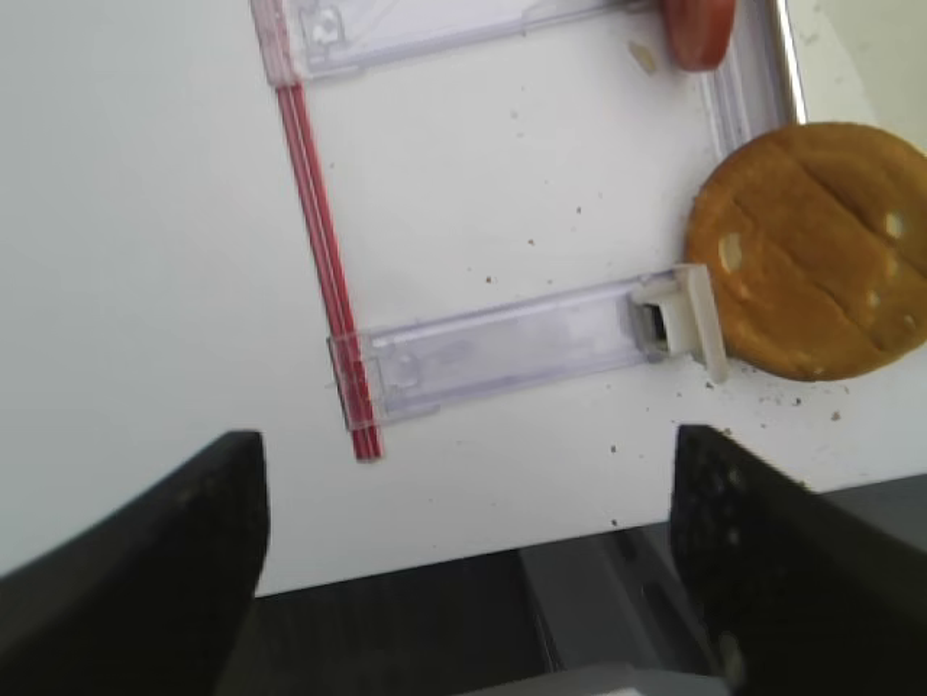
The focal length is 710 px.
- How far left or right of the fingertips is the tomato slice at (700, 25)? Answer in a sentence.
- To line the gripper up with the tomato slice at (700, 25), it needs to move 0.077 metres right.
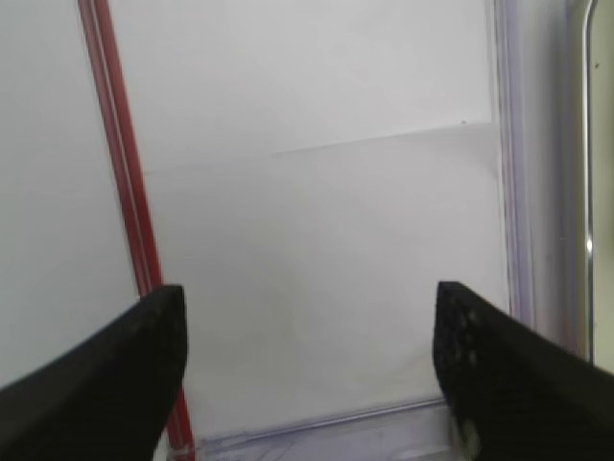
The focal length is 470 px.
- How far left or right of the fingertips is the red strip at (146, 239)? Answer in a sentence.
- To line the gripper up with the red strip at (146, 239), it needs to move 0.069 metres left.
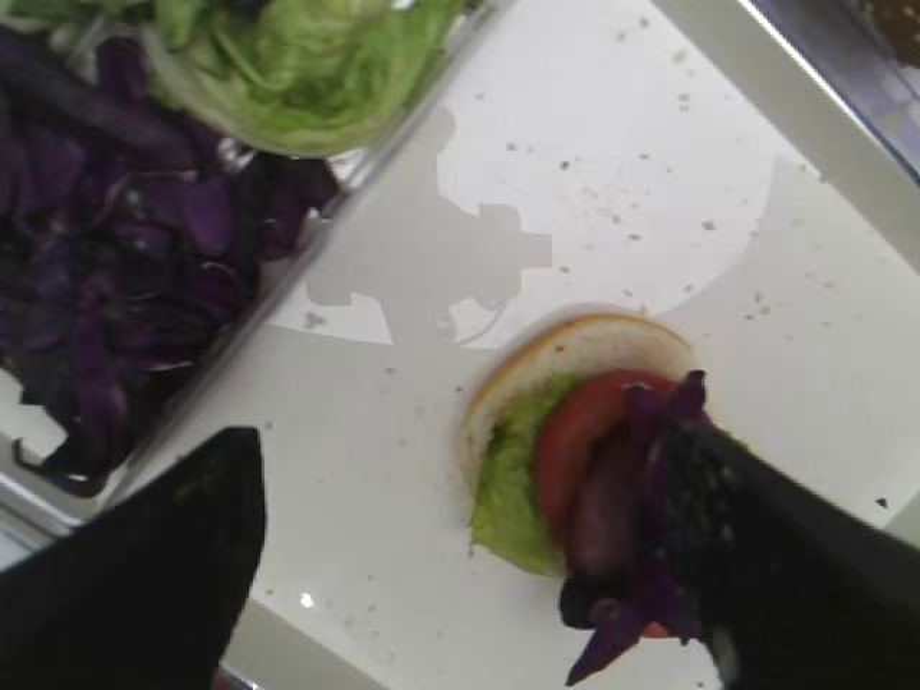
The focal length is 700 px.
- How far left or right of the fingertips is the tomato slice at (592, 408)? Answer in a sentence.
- To line the gripper up with the tomato slice at (592, 408), it needs to move 0.039 metres right.
